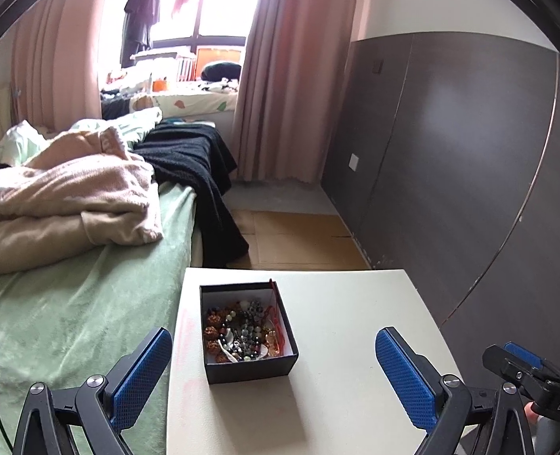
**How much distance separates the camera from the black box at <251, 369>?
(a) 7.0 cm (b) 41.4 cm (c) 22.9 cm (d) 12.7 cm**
c

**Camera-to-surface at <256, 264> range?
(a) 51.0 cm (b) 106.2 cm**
b

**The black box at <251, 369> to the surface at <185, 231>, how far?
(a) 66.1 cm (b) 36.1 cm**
b

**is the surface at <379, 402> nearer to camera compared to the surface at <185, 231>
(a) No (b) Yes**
b

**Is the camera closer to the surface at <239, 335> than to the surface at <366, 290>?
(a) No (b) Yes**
b

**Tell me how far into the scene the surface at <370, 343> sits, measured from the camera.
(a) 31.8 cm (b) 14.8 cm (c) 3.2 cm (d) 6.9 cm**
a

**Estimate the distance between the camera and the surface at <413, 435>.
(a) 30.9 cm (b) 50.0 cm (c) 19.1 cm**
c

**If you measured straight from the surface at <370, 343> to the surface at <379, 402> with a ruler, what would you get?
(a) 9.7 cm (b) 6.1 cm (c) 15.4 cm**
a

